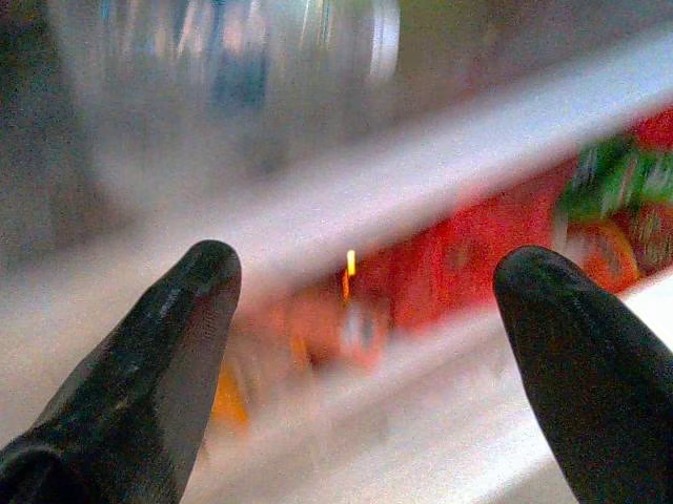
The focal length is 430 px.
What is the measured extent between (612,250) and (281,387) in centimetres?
27.8

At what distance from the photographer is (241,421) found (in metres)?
0.306

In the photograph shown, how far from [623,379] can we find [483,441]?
1.848 feet

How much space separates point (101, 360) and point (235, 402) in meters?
0.262

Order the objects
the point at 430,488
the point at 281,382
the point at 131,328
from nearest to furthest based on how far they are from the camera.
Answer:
the point at 131,328 → the point at 281,382 → the point at 430,488

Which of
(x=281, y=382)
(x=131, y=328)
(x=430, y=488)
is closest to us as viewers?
(x=131, y=328)

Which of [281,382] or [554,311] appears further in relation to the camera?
[281,382]

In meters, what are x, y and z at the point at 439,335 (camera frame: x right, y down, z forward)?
(0.077, 0.068, 0.333)

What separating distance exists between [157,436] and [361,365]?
0.897 feet

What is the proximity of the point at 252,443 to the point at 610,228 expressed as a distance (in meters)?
0.317

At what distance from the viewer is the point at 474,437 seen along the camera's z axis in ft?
1.824

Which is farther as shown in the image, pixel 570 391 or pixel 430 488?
pixel 430 488

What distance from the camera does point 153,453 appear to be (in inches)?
2.41

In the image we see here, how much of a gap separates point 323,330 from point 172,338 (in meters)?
0.245

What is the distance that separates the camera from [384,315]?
322 mm

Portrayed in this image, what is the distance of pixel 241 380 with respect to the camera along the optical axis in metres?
0.301

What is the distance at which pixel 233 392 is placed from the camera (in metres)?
0.300

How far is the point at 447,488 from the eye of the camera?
20.71 inches

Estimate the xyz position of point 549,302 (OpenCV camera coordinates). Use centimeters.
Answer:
(3.8, 1.0, 7.8)

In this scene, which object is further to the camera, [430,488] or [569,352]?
[430,488]

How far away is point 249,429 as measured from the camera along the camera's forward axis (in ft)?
1.009

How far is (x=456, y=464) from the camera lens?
54.0cm

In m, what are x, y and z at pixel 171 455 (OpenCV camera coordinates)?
(-0.027, 0.033, 0.067)
